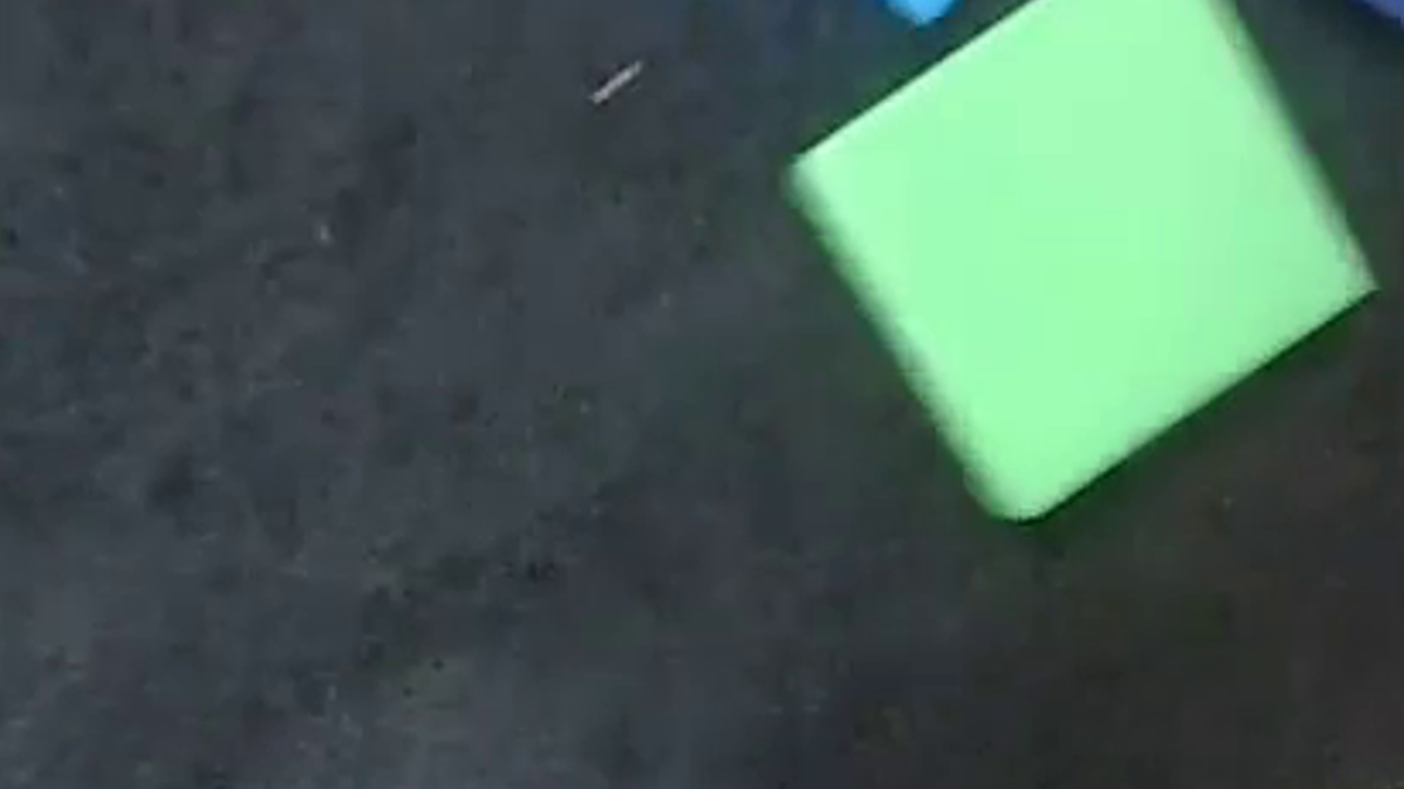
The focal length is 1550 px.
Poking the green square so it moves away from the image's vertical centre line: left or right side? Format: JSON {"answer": "left"}
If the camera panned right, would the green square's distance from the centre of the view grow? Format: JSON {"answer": "no"}
